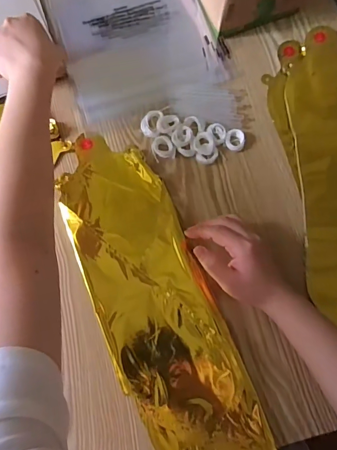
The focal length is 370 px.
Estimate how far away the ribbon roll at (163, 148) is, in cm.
47.5
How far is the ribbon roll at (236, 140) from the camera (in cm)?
47.5
